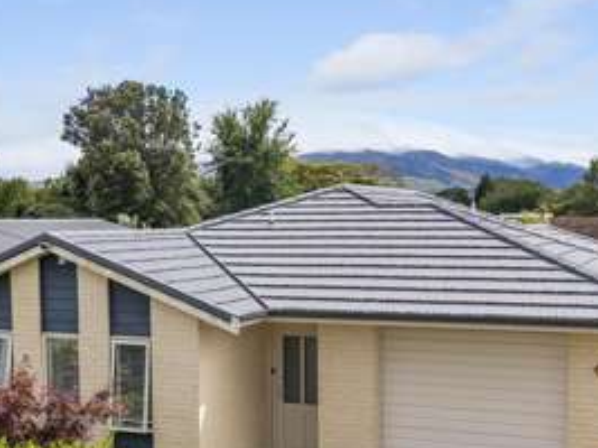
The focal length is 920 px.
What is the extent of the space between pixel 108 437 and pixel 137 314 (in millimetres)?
1905

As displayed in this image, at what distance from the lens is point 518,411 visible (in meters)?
12.6

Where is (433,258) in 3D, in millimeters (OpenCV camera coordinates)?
(2050, 547, 14141)

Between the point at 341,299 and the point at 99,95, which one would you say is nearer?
the point at 341,299

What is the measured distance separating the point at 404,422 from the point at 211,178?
2203 inches

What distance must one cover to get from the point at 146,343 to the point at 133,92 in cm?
6218

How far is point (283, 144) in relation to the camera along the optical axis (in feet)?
219

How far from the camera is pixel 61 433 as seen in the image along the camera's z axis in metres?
11.1

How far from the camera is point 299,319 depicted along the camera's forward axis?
12898 millimetres

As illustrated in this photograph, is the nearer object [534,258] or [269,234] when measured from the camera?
[534,258]

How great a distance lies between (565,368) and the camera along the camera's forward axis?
12380 mm

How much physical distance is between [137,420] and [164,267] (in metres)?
2.21

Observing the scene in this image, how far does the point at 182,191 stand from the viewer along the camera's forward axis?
66.5m

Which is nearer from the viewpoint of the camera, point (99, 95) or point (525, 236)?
point (525, 236)

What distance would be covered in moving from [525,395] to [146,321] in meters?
5.32

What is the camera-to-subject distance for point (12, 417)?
10.9 meters

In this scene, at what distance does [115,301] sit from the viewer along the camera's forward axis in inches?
507

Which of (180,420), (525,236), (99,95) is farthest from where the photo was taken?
(99,95)

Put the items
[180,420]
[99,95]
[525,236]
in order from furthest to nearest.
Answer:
[99,95] > [525,236] > [180,420]

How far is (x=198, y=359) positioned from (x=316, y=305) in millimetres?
1852

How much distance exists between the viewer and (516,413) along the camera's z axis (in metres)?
12.6

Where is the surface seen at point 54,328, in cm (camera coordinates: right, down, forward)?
(-358, 153, 1329)

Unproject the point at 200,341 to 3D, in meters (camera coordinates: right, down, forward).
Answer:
(-1.35, 1.61, 12.42)
